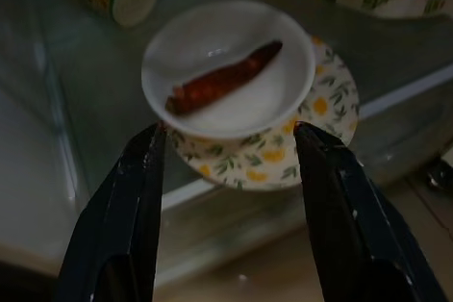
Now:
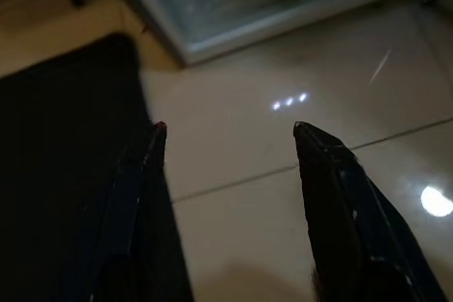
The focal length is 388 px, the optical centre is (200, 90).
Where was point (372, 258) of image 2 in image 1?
on the gripper
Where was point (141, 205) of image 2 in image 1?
on the gripper
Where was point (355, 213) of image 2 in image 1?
on the gripper
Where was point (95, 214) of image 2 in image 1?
on the gripper
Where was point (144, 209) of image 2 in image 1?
on the gripper
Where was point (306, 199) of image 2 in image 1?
on the gripper
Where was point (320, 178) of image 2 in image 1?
on the gripper
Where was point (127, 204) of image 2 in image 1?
on the gripper
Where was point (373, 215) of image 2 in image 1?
on the gripper
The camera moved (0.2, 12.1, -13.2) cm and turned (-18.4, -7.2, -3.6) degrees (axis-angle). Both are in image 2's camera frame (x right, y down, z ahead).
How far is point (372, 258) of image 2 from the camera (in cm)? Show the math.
Same point in image 1: it moves with the camera, so can't triangulate
Depth by eye ≈ 6.5 cm
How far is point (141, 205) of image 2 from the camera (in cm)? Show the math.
Same point in image 1: it moves with the camera, so can't triangulate
Depth by eye ≈ 7.6 cm
